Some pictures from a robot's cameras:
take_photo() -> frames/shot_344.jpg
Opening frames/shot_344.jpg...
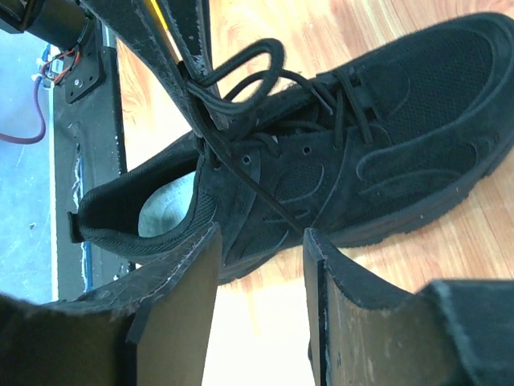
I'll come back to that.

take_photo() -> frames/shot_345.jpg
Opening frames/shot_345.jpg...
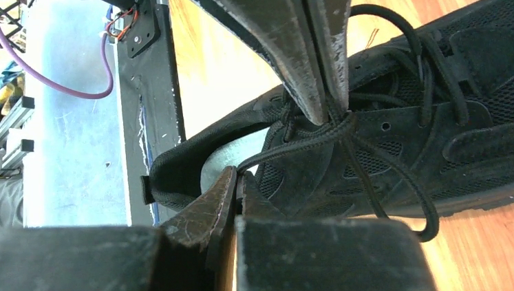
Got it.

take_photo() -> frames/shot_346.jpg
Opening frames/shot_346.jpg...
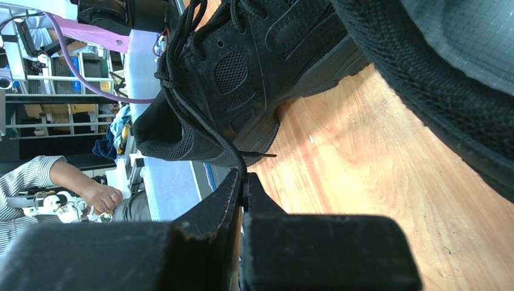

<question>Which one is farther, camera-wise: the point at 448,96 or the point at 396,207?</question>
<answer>point at 396,207</answer>
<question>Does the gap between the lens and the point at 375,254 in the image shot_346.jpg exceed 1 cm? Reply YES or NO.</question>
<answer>YES.</answer>
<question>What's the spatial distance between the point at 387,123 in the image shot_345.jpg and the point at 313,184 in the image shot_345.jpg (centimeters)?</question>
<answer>4.6</answer>
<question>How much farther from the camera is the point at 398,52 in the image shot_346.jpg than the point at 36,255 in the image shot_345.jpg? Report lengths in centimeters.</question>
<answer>2.9</answer>
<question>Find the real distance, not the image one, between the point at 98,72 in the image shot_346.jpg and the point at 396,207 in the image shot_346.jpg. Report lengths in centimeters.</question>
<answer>472.4</answer>
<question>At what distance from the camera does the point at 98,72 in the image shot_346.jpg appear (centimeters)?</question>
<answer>399.8</answer>
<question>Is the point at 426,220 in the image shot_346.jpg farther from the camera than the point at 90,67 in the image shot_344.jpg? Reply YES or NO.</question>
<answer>NO.</answer>
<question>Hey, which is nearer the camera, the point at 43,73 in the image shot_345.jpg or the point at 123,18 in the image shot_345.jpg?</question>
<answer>point at 123,18 in the image shot_345.jpg</answer>
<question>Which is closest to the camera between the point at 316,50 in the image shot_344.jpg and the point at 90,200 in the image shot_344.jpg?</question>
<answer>point at 90,200 in the image shot_344.jpg</answer>
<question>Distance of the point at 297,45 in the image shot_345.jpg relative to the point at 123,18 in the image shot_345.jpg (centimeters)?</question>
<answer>47.4</answer>
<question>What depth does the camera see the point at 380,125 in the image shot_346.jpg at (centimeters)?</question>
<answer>16.5</answer>
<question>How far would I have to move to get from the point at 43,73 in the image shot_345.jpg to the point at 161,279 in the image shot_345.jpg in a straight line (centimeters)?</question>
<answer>84.2</answer>
